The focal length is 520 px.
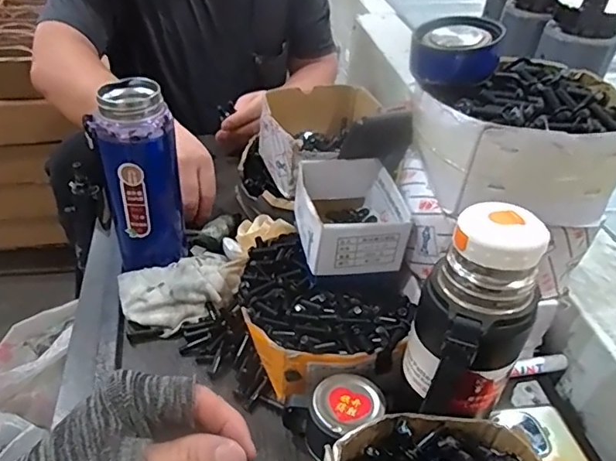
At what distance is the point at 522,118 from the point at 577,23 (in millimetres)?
260

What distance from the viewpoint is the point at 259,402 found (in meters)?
0.474

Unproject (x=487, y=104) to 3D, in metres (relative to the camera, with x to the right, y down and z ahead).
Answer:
(0.134, -0.093, 0.426)

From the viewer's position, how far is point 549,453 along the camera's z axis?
0.450 metres

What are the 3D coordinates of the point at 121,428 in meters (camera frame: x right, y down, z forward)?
(-0.098, 0.104, 0.254)

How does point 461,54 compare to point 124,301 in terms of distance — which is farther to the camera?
point 124,301

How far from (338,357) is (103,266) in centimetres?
32.0

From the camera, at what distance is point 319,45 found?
109.5 cm

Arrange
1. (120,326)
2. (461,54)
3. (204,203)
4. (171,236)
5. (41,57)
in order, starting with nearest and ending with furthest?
(461,54) < (120,326) < (171,236) < (204,203) < (41,57)

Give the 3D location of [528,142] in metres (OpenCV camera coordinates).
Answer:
(0.155, -0.060, 0.400)

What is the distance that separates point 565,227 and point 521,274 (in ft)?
0.427

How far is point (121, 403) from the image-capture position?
26.0cm

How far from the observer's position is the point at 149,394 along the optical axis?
26.4cm

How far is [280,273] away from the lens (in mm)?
515

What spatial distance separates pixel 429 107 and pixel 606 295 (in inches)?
10.90

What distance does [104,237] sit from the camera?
661mm

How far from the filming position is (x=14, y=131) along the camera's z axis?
131.4 centimetres

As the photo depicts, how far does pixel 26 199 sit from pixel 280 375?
1146mm

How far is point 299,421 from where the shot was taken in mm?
453

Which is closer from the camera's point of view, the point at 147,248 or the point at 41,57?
the point at 147,248

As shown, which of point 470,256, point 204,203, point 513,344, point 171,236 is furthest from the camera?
point 204,203

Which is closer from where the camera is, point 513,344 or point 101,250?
point 513,344

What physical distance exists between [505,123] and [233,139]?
0.528 metres
